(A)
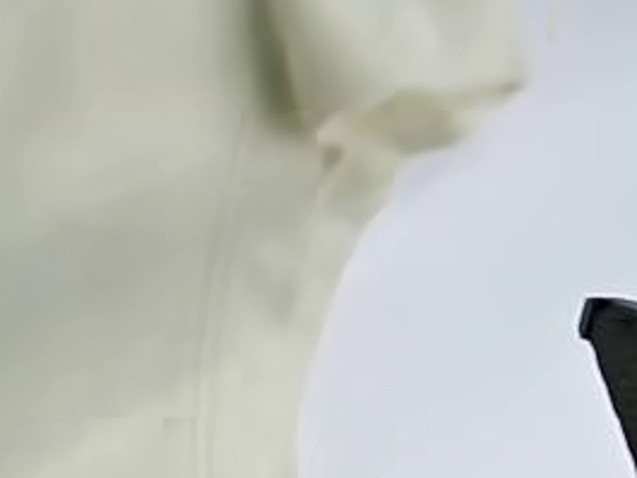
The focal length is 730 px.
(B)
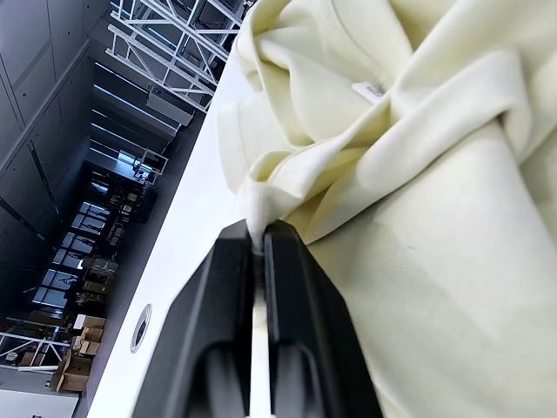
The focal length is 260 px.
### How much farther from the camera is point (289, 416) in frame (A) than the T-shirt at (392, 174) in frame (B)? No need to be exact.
6 cm

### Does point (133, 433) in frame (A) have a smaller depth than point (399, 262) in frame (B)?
Nope

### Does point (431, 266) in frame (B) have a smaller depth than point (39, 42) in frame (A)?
Yep

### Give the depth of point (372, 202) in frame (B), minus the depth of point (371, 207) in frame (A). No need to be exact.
-6 cm

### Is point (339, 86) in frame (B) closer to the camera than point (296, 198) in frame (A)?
Yep

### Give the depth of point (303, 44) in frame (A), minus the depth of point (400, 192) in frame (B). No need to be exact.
4 cm

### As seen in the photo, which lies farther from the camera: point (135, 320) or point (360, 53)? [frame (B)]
Point (135, 320)

